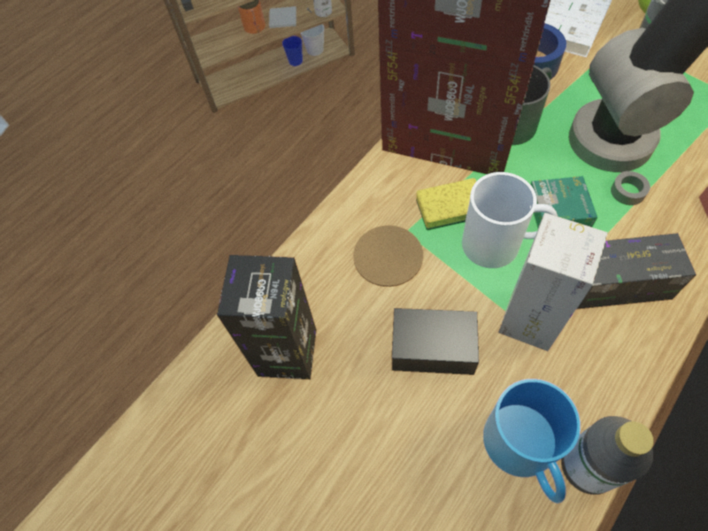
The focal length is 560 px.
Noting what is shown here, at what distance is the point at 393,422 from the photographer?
697 mm

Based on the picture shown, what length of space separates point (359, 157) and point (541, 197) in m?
1.14

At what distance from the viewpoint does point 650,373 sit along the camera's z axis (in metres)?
0.71

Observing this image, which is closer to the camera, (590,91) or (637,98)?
(637,98)

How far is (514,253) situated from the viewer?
0.78 m

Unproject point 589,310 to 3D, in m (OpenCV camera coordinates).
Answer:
(0.316, 0.060, 0.754)

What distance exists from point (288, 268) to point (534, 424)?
14.05 inches

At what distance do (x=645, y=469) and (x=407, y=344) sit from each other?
282 millimetres

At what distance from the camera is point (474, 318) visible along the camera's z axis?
70.7cm

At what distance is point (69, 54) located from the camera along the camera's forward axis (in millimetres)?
2251

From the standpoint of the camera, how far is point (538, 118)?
2.843ft

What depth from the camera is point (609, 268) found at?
70.3 centimetres

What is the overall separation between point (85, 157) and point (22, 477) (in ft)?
3.51

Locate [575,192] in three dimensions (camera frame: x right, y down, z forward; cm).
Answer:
(32.0, -10.6, 81.3)

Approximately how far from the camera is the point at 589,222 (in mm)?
800

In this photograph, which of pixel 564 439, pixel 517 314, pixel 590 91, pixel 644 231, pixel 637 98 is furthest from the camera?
pixel 590 91

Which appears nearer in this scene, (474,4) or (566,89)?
(474,4)
